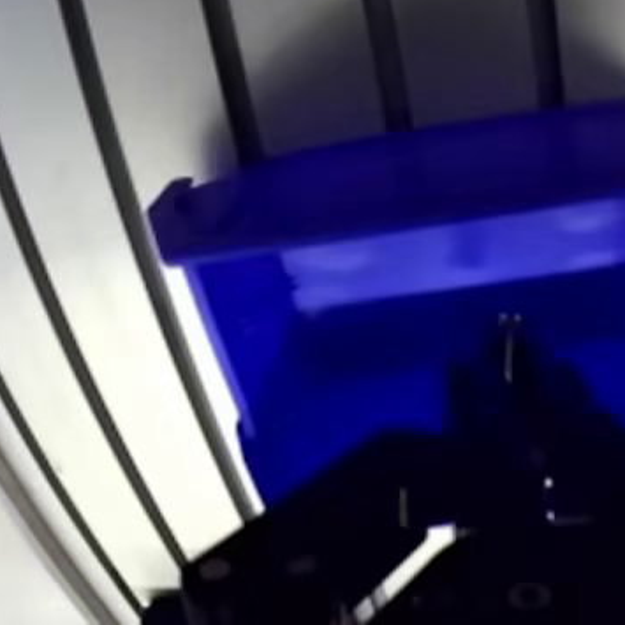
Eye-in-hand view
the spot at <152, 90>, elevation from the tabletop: 0.0 centimeters
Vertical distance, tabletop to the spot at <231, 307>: 3.0 centimeters
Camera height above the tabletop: 21.2 centimeters
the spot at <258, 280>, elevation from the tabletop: 1.7 centimeters
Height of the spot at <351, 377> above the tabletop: 1.6 centimeters
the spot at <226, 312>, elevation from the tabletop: 3.2 centimeters
